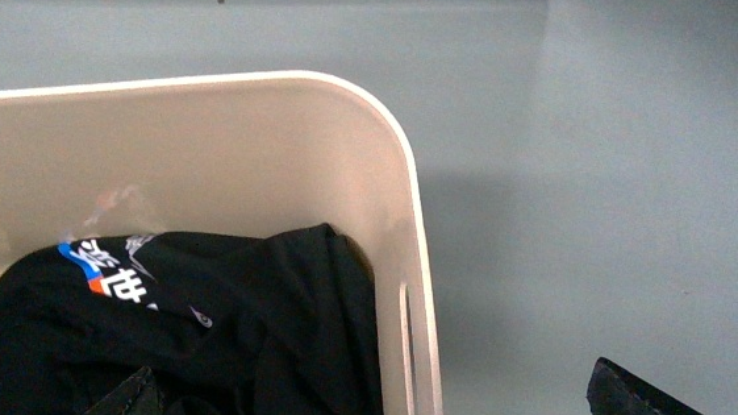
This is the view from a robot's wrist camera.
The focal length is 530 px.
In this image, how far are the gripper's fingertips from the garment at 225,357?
290mm
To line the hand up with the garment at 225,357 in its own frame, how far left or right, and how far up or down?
75mm left / 180mm down
